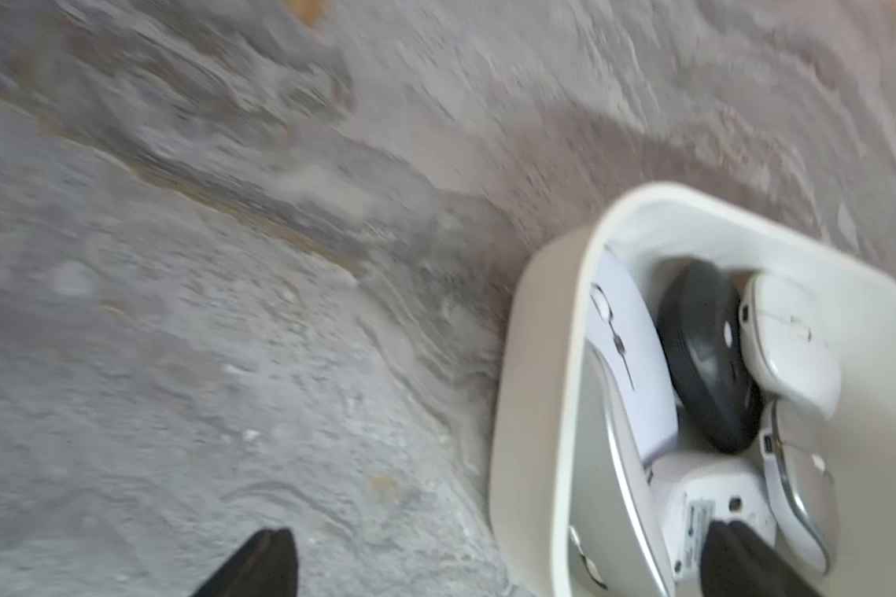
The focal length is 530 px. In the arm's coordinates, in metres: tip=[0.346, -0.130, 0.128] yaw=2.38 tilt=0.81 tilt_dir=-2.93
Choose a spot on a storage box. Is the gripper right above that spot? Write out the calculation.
Storage box: pixel (663, 223)
Where the gripper would land: (340, 443)
Gap right in the image ≈ 0.122 m
Gap up in the image ≈ 0.081 m
Image right, in the arm's axes = (cos(yaw), sin(yaw)) = (cos(2.38), sin(2.38)) = (-0.724, 0.690)
Image up, in the arm's axes = (-sin(yaw), cos(yaw)) = (-0.690, -0.724)
Move = gap right × image right + gap up × image up = 0.122 × (-0.724, 0.690) + 0.081 × (-0.690, -0.724) = (-0.144, 0.026) m
Target = tip + move = (0.346, -0.130) + (-0.144, 0.026) = (0.202, -0.104) m
Distance to move = √((-0.144)² + 0.026²) = 0.146 m
Lined up (within 0.02 m)? 0.146 ≥ 0.02, so no
